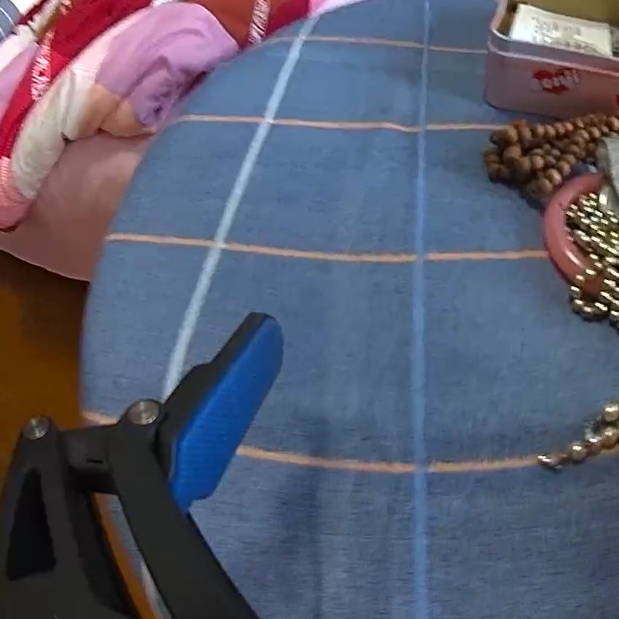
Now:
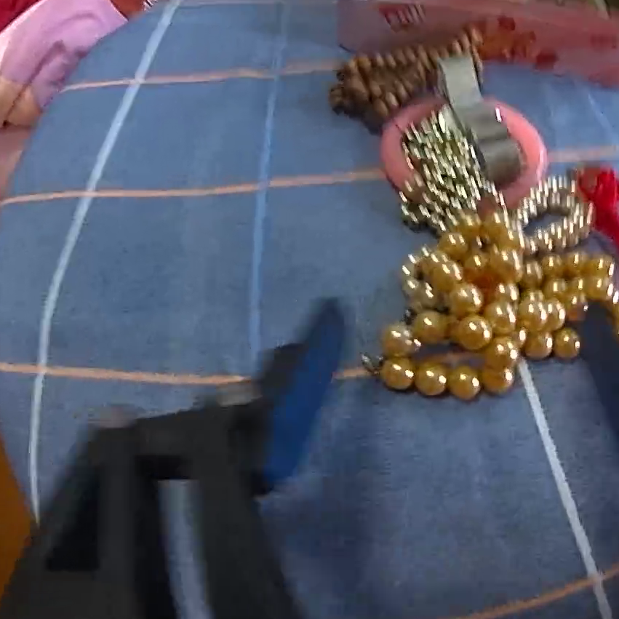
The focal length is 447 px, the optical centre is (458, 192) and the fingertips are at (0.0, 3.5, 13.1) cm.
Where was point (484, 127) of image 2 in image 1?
out of view
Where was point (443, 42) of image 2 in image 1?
[601, 115]
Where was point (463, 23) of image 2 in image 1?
[617, 94]
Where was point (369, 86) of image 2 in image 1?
[529, 156]
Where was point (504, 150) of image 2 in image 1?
out of view
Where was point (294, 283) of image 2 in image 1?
[461, 369]
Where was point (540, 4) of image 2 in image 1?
out of view
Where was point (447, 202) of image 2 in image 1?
out of view
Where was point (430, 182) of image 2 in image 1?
[603, 272]
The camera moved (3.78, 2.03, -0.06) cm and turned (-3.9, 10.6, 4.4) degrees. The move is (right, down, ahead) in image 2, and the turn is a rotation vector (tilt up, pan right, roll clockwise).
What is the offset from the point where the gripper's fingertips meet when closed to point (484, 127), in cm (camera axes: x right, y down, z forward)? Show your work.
In image 1: out of view, so can't triangulate
Estimated depth ≈ 19.6 cm
Right of the camera = (x - centre x) · depth / focal length = (484 - 458) · 19.6 / 447 = 1.1 cm
Down from the camera = (y - centre y) · depth / focal length = (127 - 192) · 19.6 / 447 = -2.9 cm
Offset = (right, down, depth) - fingertips = (1.1, -2.9, 19.6) - (0.0, 3.5, 13.1) = (1.1, -6.4, 6.5) cm
Between the fingers? no
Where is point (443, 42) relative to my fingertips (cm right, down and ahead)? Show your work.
In image 1: (601, 115)
Lens distortion: too large to triangulate
Estimated depth ≈ 25.9 cm
Right of the camera ≈ -0.9 cm
Down from the camera ≈ -9.0 cm
Offset = (right, down, depth) - fingertips = (-0.9, -9.0, 25.9) - (0.0, 3.5, 13.1) = (-0.9, -12.5, 12.8) cm
Between the fingers? no
